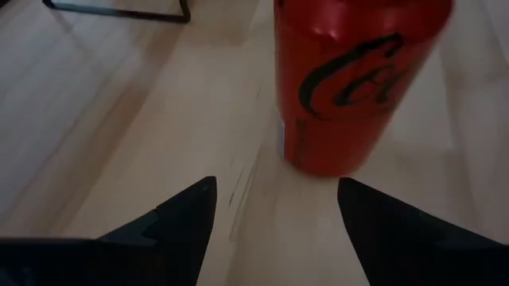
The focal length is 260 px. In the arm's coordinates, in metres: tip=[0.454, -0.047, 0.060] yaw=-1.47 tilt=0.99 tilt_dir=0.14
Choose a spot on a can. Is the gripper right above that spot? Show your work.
Can: pixel (350, 87)
Going straight down, the gripper lands at: (279, 233)
Error right in the picture ≈ 0.029 m
Error up in the picture ≈ 0.027 m
Picture right, in the arm's axes = (cos(yaw), sin(yaw)) = (cos(-1.47), sin(-1.47)) = (0.101, -0.995)
Picture up, in the arm's axes = (-sin(yaw), cos(yaw)) = (0.995, 0.101)
Move = error right × picture right + error up × picture up = 0.029 × (0.101, -0.995) + 0.027 × (0.995, 0.101) = (0.030, -0.026) m
Goal = tip + move = (0.454, -0.047) + (0.030, -0.026) = (0.484, -0.073) m
Length of the move = √(0.030² + (-0.026)²) = 0.040 m
Lined up (within 0.02 m)? 0.040 ≥ 0.02, so no
